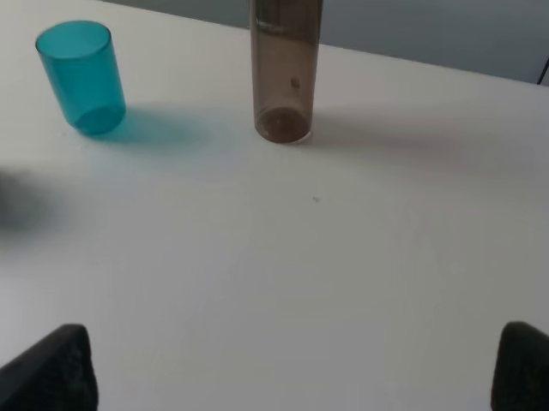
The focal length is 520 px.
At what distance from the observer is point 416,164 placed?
1.654 feet

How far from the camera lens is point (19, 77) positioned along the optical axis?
60.5cm

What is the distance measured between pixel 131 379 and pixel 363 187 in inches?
10.35

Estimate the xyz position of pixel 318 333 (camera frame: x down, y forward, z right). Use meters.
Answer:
(0.092, 0.382, 0.034)

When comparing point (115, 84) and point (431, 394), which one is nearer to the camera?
point (431, 394)

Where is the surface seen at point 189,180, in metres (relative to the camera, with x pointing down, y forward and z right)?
(-0.028, 0.494, -0.080)

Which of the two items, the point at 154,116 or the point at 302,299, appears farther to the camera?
the point at 154,116

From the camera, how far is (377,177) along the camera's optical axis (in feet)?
1.623

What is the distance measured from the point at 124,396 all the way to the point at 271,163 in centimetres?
25.0

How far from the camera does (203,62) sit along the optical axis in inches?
24.17

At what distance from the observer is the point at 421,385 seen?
35.8 centimetres

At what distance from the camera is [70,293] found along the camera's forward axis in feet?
1.329

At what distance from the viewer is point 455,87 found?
58.5 cm

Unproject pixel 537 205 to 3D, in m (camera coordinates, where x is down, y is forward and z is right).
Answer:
(-0.004, 0.468, 0.237)

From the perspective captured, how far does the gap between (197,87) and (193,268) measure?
24.7cm

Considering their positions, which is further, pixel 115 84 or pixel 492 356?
pixel 115 84

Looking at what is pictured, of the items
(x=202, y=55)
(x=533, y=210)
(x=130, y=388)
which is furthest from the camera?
(x=202, y=55)

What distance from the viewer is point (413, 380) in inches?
14.17

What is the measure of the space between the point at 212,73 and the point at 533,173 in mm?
356

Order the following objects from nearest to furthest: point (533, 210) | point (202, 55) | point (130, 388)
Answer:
1. point (130, 388)
2. point (533, 210)
3. point (202, 55)

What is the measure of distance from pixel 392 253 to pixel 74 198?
289 mm

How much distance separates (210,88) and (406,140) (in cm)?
22.2

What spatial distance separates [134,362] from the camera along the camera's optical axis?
364mm
